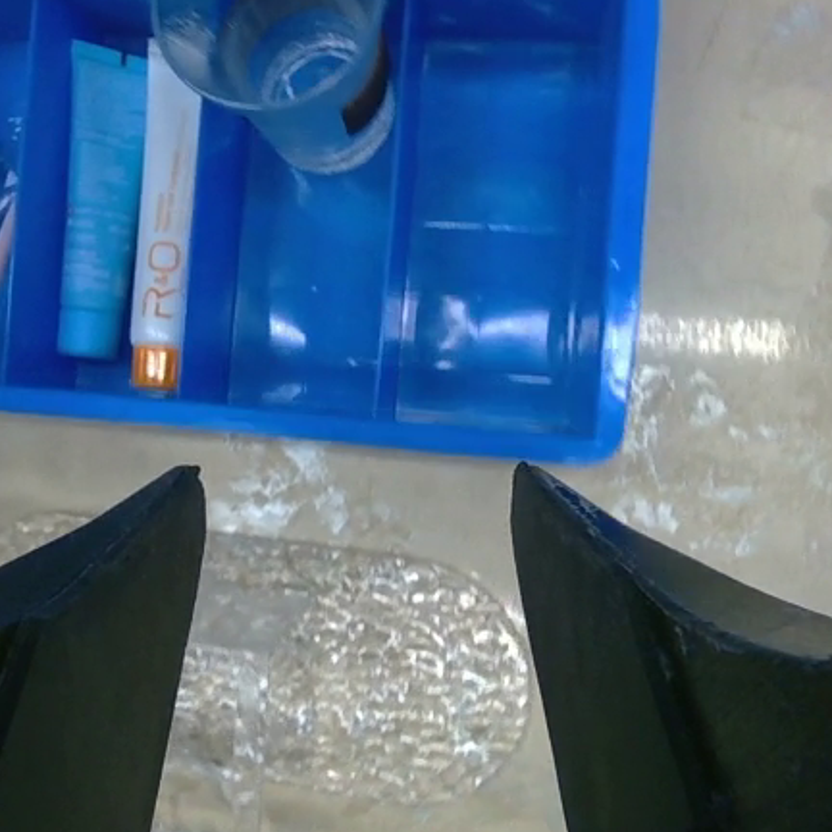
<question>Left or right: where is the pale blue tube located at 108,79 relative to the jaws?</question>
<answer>left</answer>
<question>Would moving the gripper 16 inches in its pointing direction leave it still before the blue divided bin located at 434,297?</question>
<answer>no</answer>
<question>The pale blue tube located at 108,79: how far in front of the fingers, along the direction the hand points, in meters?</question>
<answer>0.265 meters</answer>
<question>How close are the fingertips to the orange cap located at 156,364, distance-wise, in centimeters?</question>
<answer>21.5 centimeters</answer>
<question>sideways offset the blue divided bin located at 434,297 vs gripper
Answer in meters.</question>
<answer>0.035 meters right</answer>
